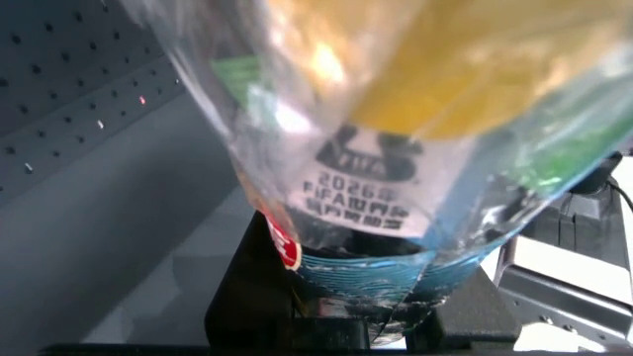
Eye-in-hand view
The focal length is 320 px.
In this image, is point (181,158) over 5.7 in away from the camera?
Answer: Yes.
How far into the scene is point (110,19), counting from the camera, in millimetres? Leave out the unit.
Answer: 295
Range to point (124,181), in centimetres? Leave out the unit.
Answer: 30
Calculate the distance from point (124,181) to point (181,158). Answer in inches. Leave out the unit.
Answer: 2
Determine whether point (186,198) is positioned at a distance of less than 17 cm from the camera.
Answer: No.
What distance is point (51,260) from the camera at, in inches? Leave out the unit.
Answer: 9
